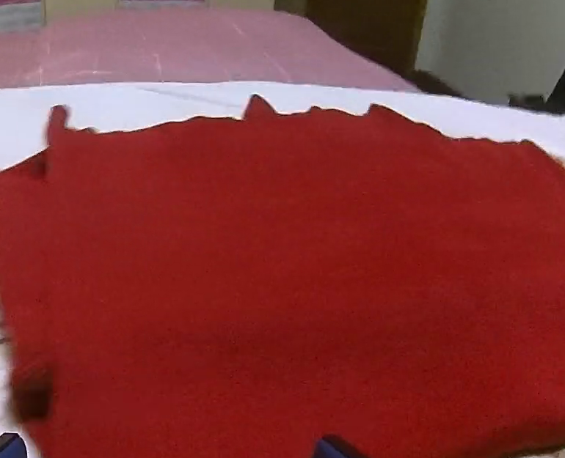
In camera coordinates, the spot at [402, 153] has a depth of 38 centimeters.
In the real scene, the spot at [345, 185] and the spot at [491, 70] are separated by 321 centimeters, point to point.
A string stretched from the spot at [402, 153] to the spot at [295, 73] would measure 102 centimeters.
